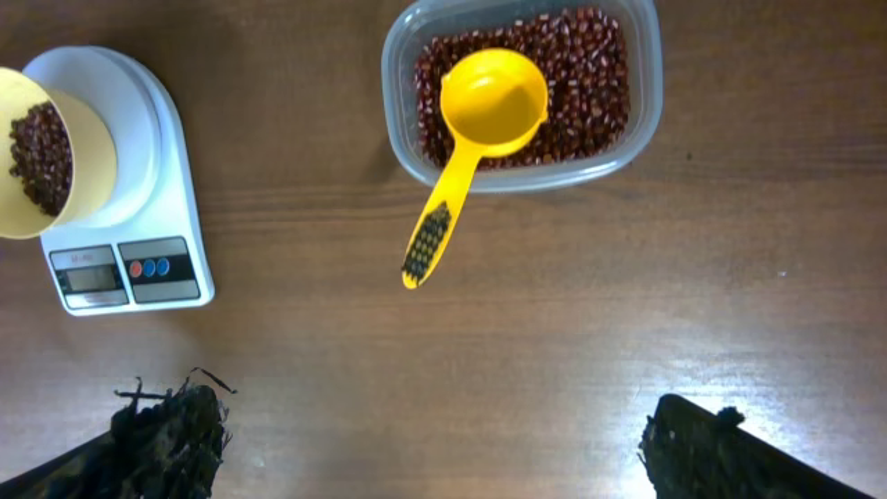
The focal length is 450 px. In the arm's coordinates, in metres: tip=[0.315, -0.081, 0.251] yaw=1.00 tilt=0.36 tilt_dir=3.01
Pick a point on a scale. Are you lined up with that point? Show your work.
Scale: pixel (125, 255)
Going straight down, the gripper lands at: (495, 261)
Offset right in the picture ≈ -0.317 m
Offset up in the picture ≈ -0.003 m
Picture right, in the arm's axes = (cos(yaw), sin(yaw)) = (cos(1.00), sin(1.00)) = (0.540, 0.841)
Picture up, in the arm's axes = (-sin(yaw), cos(yaw)) = (-0.841, 0.540)
Move = offset right * picture right + offset up * picture up = -0.317 * (0.540, 0.841) + (-0.003) * (-0.841, 0.540) = (-0.169, -0.268) m
New position = tip + move = (0.315, -0.081) + (-0.169, -0.268) = (0.146, -0.349) m
Length of the move = sqrt((-0.169)^2 + (-0.268)^2) = 0.317 m
Lined up (within 0.02 m)? 0.317 >= 0.02, so no
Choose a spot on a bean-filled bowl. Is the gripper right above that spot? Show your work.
Bean-filled bowl: pixel (589, 39)
Going straight down, the gripper lands at: (495, 261)
Offset right in the picture ≈ 0.059 m
Offset up in the picture ≈ 0.146 m
Picture right, in the arm's axes = (cos(yaw), sin(yaw)) = (cos(1.00), sin(1.00)) = (0.540, 0.841)
Picture up, in the arm's axes = (-sin(yaw), cos(yaw)) = (-0.841, 0.540)
Move = offset right * picture right + offset up * picture up = 0.059 * (0.540, 0.841) + 0.146 * (-0.841, 0.540) = (-0.091, 0.128) m
New position = tip + move = (0.315, -0.081) + (-0.091, 0.128) = (0.224, 0.047) m
Length of the move = sqrt((-0.091)^2 + 0.128^2) = 0.157 m
Lined up (within 0.02 m)? 0.157 >= 0.02, so no
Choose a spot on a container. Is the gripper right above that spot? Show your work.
Container: pixel (410, 33)
Going straight down, the gripper lands at: (495, 261)
Offset right in the picture ≈ -0.051 m
Offset up in the picture ≈ 0.148 m
Picture right, in the arm's axes = (cos(yaw), sin(yaw)) = (cos(1.00), sin(1.00)) = (0.540, 0.841)
Picture up, in the arm's axes = (-sin(yaw), cos(yaw)) = (-0.841, 0.540)
Move = offset right * picture right + offset up * picture up = -0.051 * (0.540, 0.841) + 0.148 * (-0.841, 0.540) = (-0.152, 0.037) m
New position = tip + move = (0.315, -0.081) + (-0.152, 0.037) = (0.163, -0.044) m
Length of the move = sqrt((-0.152)^2 + 0.037^2) = 0.156 m
Lined up (within 0.02 m)? 0.156 >= 0.02, so no
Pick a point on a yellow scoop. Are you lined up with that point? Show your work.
Yellow scoop: pixel (494, 90)
Going straight down, the gripper lands at: (495, 261)
Offset right in the picture ≈ 0.000 m
Offset up in the picture ≈ 0.114 m
Picture right, in the arm's axes = (cos(yaw), sin(yaw)) = (cos(1.00), sin(1.00)) = (0.540, 0.841)
Picture up, in the arm's axes = (-sin(yaw), cos(yaw)) = (-0.841, 0.540)
Move = offset right * picture right + offset up * picture up = 0.000 * (0.540, 0.841) + 0.114 * (-0.841, 0.540) = (-0.096, 0.062) m
New position = tip + move = (0.315, -0.081) + (-0.096, 0.062) = (0.219, -0.019) m
Length of the move = sqrt((-0.096)^2 + 0.062^2) = 0.114 m
Lined up (within 0.02 m)? 0.114 >= 0.02, so no
